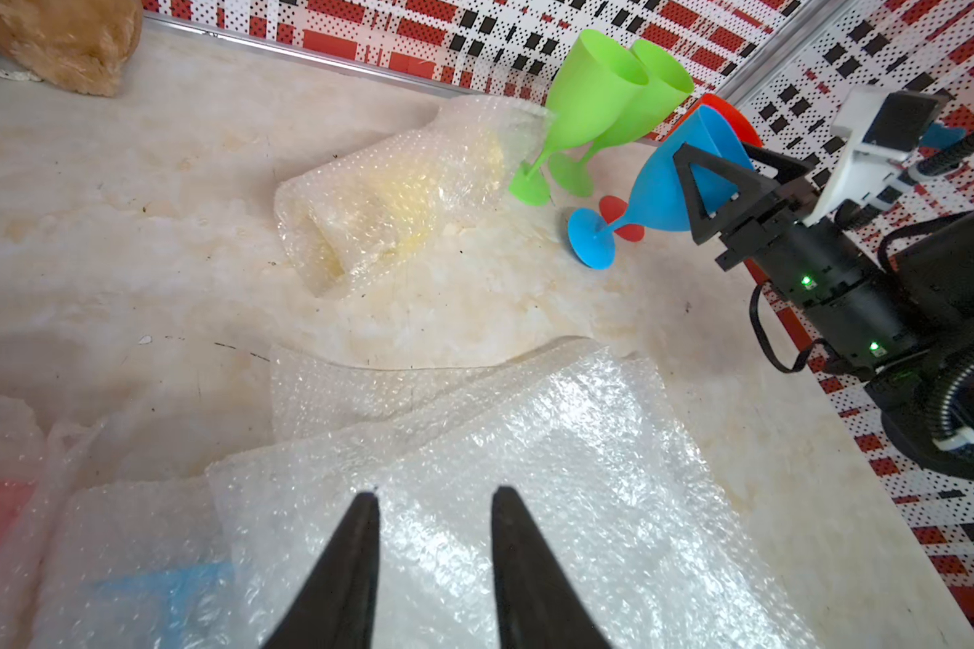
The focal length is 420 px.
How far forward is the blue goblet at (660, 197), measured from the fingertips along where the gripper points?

33.1 cm

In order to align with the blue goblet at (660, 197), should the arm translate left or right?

right

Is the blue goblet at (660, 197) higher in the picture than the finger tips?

yes

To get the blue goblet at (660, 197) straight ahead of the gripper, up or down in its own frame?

down

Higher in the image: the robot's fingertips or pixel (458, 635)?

the robot's fingertips

